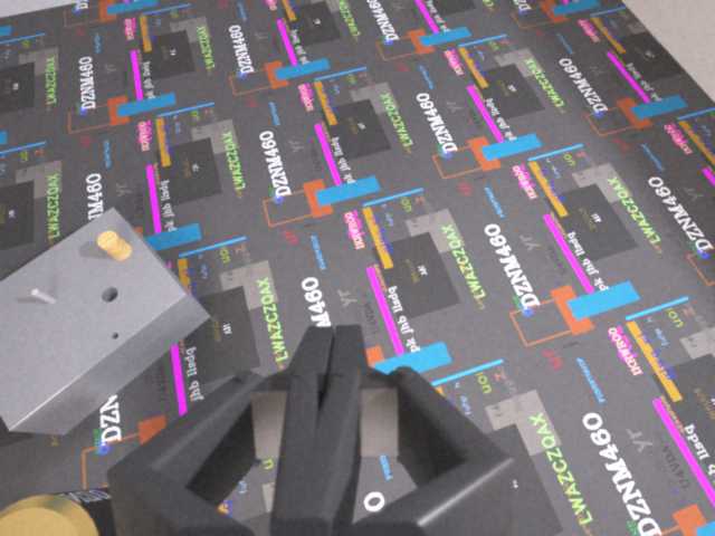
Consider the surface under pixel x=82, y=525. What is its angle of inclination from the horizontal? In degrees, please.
45
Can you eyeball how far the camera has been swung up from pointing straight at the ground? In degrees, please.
24
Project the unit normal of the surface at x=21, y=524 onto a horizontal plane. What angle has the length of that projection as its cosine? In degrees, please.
90
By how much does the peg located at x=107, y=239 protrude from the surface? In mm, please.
19
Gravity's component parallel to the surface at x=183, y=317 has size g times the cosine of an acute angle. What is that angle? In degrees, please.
0
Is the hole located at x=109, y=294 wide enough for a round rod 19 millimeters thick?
No.
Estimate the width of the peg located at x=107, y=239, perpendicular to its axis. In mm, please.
13
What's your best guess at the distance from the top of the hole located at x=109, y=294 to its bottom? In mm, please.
10
